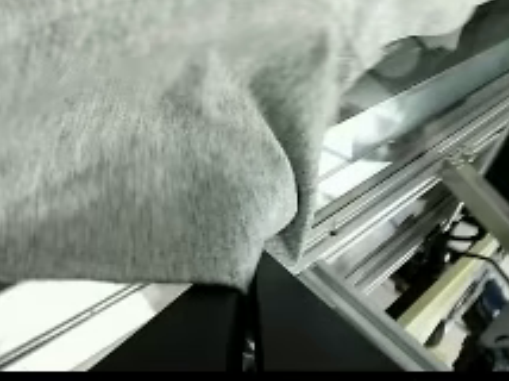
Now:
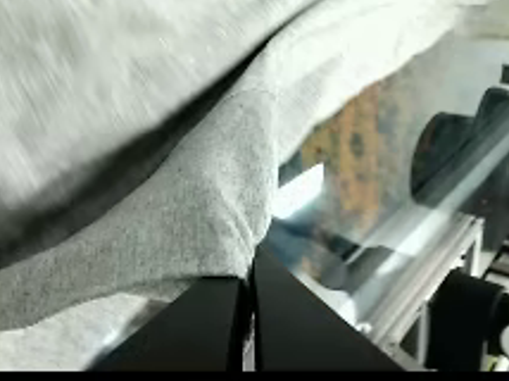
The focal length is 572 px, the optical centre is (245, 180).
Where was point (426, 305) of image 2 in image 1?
out of view
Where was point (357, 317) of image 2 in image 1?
[444, 102]
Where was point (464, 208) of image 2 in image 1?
out of view
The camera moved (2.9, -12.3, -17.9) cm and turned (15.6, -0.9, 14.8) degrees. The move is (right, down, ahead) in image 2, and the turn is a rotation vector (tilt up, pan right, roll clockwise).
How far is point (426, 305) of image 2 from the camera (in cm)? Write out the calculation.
In image 1: out of view, so can't triangulate
Depth ≈ 71.7 cm
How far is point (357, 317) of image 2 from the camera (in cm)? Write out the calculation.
In image 1: (444, 102)
Lens distortion: small
Without the rotation = (444, 102) rotated by (-15.6, 0.9, -14.8) degrees = (445, 208)
Shift in y = 208 − 317 = -109 px
Pixels from centre = 208 − 180 = 28 px
Depth = (focal length × move down − pixels from centre × move ahead) / shift = (572 × (-12.3) − 28 × (-17.9)) / (-109) = (-7035.6 − (-501.2)) / (-109) = -6534.4 / (-109) = 59.9 cm
